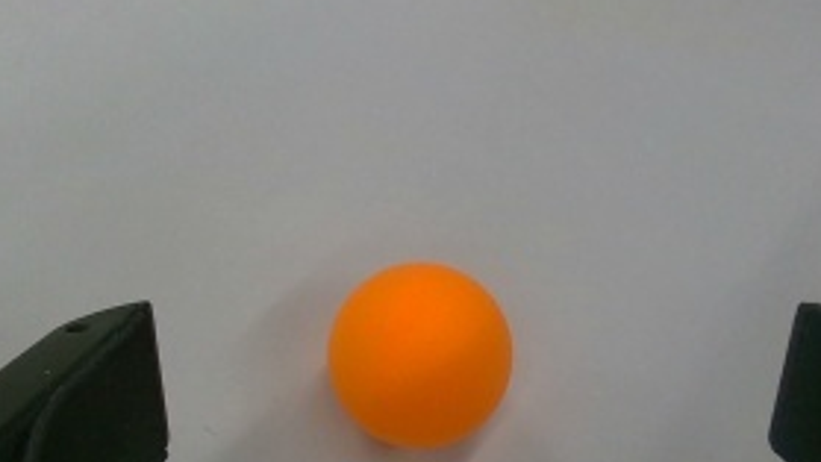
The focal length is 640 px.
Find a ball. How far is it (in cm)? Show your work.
Position in the image: (419, 357)
Opposite edges: (419, 263), (419, 448)
Apparent span = 448 − 263 = 185 px
Real span ≈ 3.9 cm
Depth = focal length × real span / apparent span = 640 × 3.9 / 185 = 13.5 cm
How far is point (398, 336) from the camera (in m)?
0.13
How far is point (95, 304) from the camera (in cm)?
15.2
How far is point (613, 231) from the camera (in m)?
0.20
